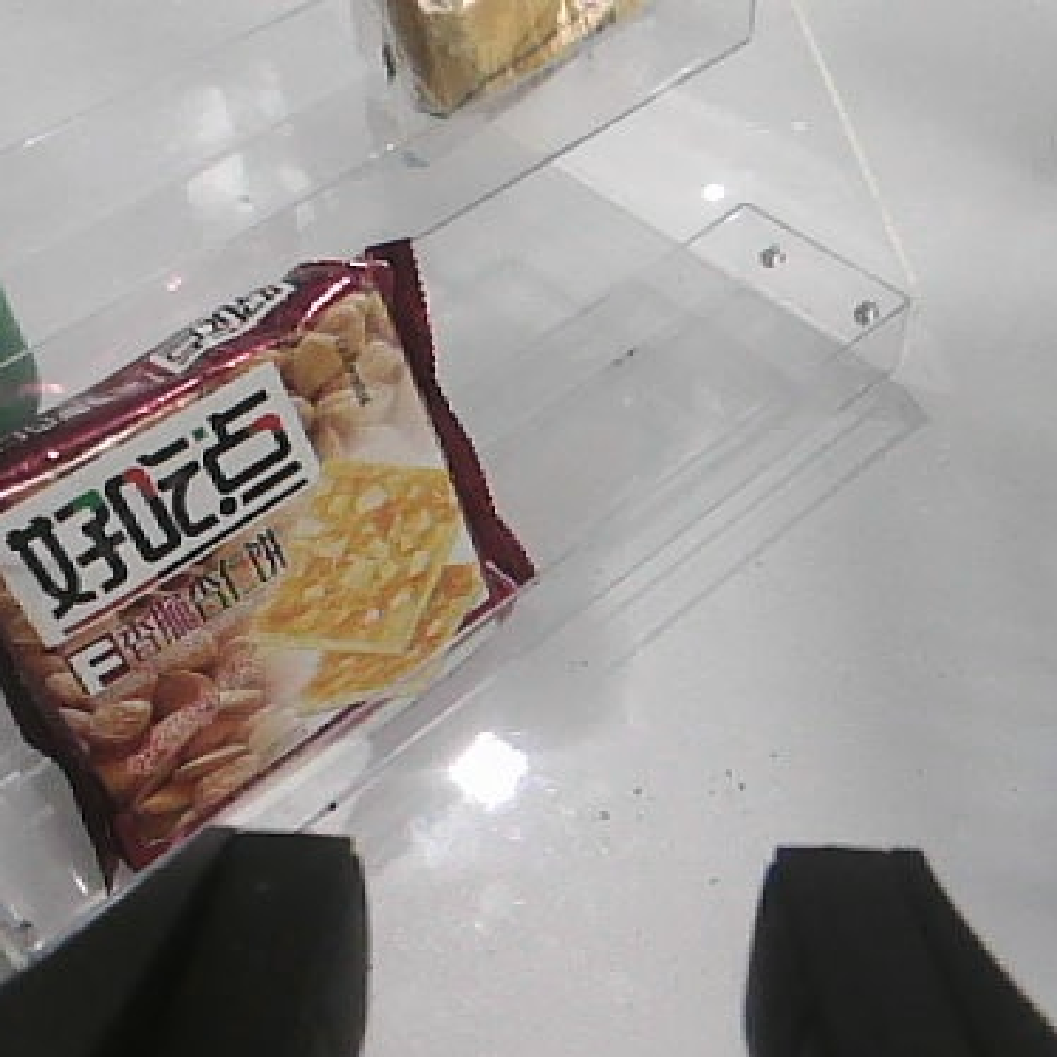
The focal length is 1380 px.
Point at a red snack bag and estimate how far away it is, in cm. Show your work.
Location: (235, 549)
Edge pixels: (5, 690), (446, 405)
Size in pixels = √((446 − 5)² + (690 − 405)²) = 525 px
Actual size ≈ 13.4 cm
Depth = focal length × actual size ÷ size in pixels = 1380 × 13.4 ÷ 525 = 35.2 cm
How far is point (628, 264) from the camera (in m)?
0.543
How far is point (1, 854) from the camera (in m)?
0.393
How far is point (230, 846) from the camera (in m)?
0.114
